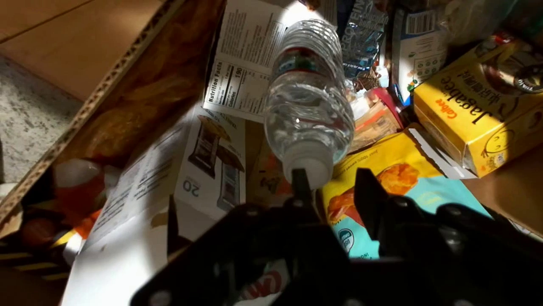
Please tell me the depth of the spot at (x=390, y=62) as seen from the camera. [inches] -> approx. 16.1 inches
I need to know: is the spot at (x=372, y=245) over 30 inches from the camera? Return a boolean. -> false
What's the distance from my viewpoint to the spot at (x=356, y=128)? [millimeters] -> approx. 482 millimeters
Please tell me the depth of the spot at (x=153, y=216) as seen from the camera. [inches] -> approx. 10.4 inches
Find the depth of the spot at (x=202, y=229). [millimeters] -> approx. 262 millimeters
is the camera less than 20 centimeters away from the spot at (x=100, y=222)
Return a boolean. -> false
